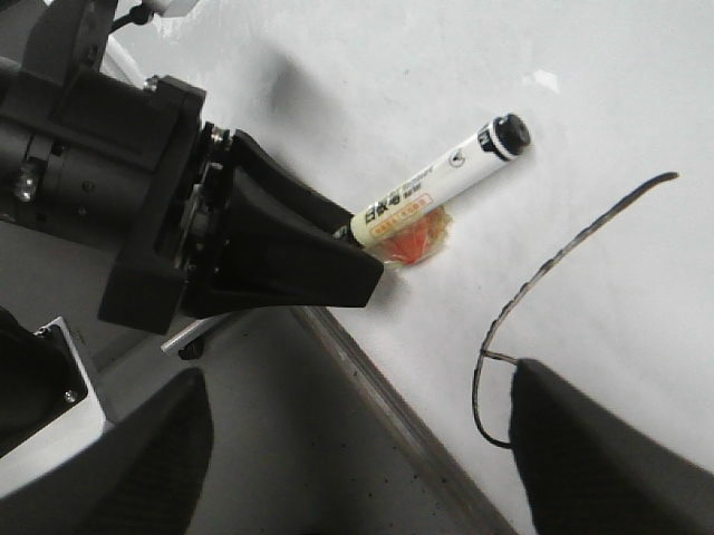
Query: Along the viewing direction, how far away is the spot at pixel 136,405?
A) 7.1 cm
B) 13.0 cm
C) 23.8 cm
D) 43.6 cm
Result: D
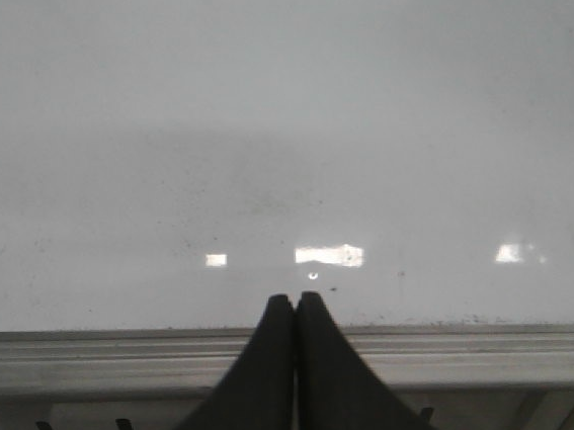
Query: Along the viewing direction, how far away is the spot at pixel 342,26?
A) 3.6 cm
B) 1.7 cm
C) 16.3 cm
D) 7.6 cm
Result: C
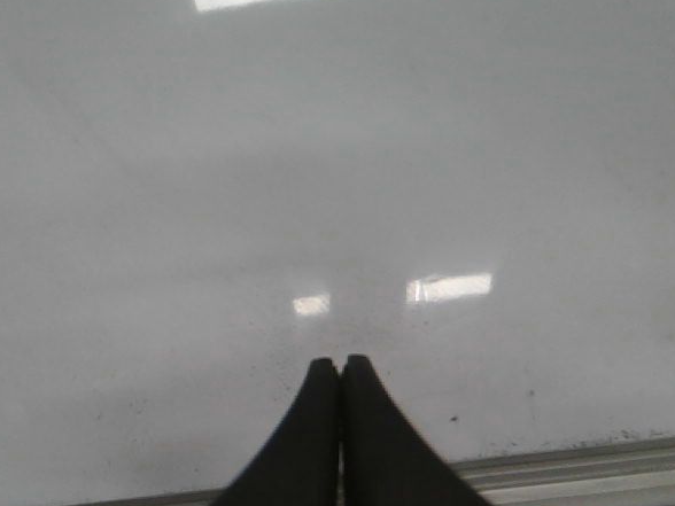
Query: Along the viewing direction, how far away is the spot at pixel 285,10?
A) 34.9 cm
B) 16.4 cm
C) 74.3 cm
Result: B
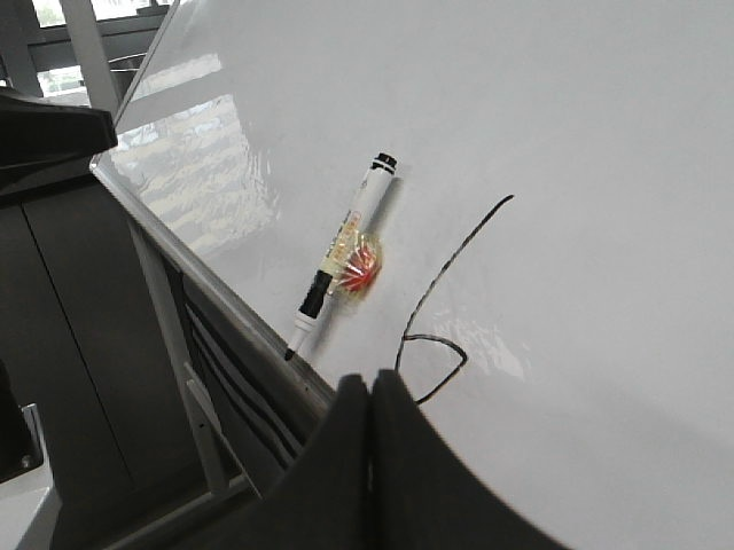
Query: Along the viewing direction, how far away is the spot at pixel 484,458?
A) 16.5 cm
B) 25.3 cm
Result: B
